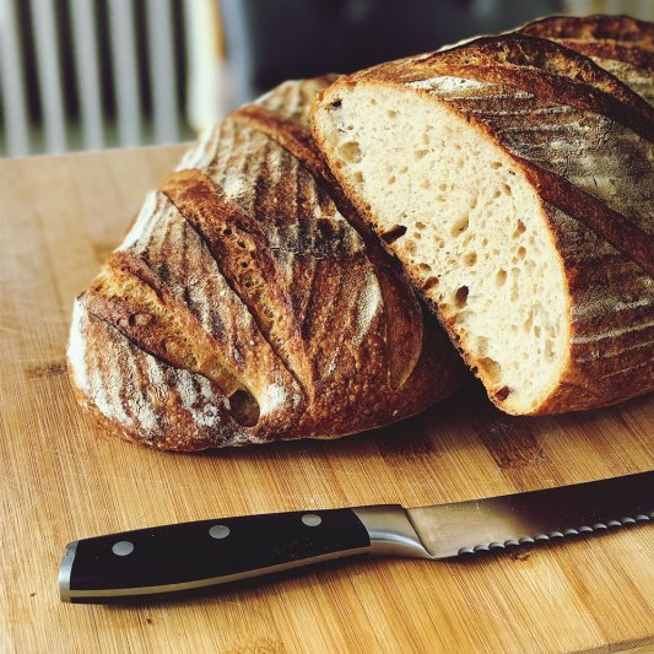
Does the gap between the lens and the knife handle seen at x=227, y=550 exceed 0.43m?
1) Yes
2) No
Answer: 1)
